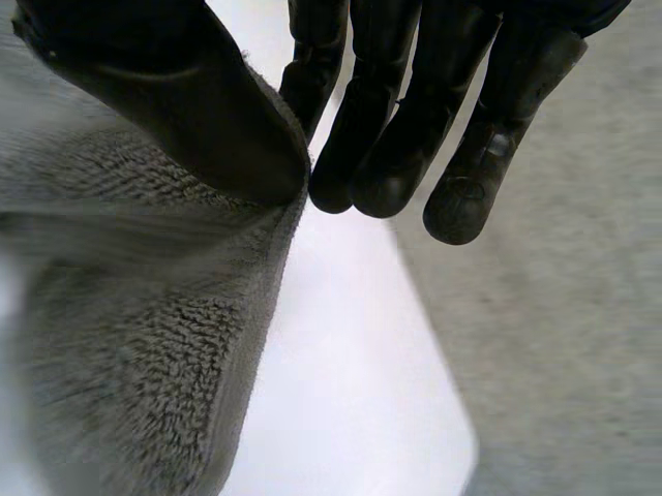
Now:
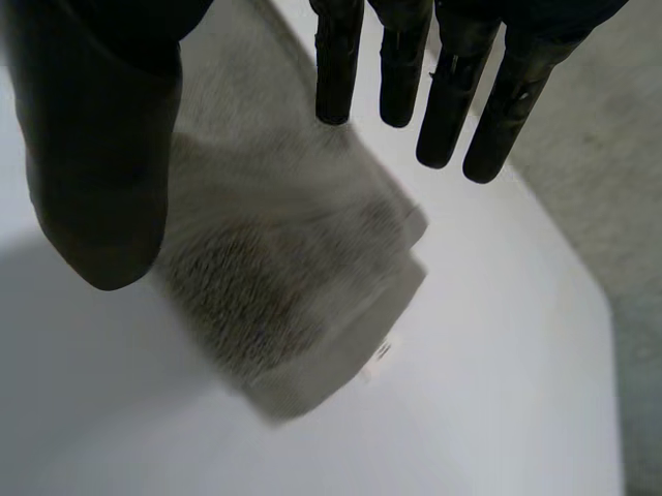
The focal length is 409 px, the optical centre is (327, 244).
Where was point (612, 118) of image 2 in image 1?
[507, 289]
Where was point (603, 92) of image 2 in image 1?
[503, 265]
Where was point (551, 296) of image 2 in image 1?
[392, 452]
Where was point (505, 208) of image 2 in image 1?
[379, 355]
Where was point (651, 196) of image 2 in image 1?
[528, 368]
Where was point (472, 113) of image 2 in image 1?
[395, 246]
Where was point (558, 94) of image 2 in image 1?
[467, 254]
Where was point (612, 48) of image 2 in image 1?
[515, 231]
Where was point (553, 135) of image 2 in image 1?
[459, 288]
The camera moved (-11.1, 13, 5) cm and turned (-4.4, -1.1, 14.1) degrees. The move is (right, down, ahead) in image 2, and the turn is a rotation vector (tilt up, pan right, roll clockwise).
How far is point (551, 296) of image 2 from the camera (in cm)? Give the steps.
Same point in image 1: (392, 452)
Lens distortion: small
Corrected for the turn = (392, 452) rotated by (4.4, 1.1, -14.1) degrees = (441, 393)
Disparity in x = 441 - 551 = -110 px
Pixels from centre = 441 - 327 = 114 px
Depth = (focal length * move right - pixels from centre * move ahead) / disparity = (409 * (-11.1) - 114 * 5) / (-110) = (-4539.9 - 570) / (-110) = -5109.9 / (-110) = 46.5 cm
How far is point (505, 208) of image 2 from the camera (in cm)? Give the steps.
Same point in image 1: (379, 355)
Lens distortion: small
Corrected for the turn = (379, 355) rotated by (4.4, 1.1, -14.1) degrees = (407, 306)
Disparity in x = 407 - 505 = -98 px
Pixels from centre = 407 - 327 = 80 px
Depth = (focal length * move right - pixels from centre * move ahead) / disparity = (409 * (-11.1) - 80 * 5) / (-98) = (-4539.9 - 400) / (-98) = -4939.9 / (-98) = 50.4 cm
